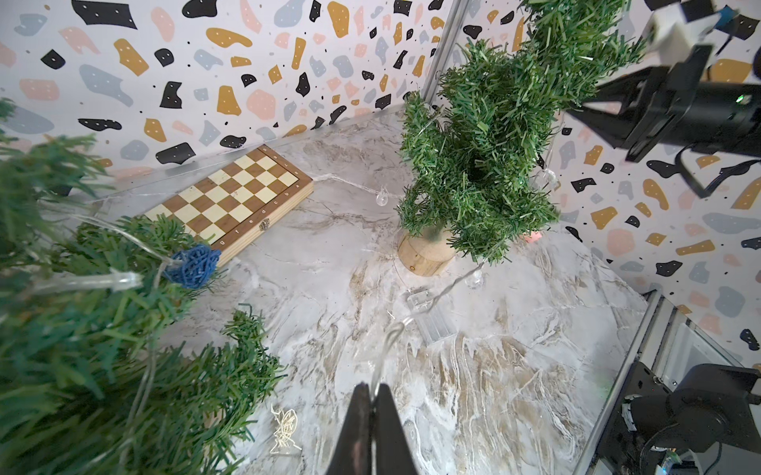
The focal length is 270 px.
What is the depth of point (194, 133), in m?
0.476
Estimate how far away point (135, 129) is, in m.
0.418
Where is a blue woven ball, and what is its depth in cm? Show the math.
Position in the image: (191, 274)
Edge pixels: (173, 255), (212, 274)
Apparent span = √((212 - 173)² + (274 - 255)²) = 43 px
Actual span ≈ 2.8 cm
Depth = focal length · actual span / apparent span = 270 · 2.8 / 43 = 17.6 cm
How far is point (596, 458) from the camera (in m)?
0.380
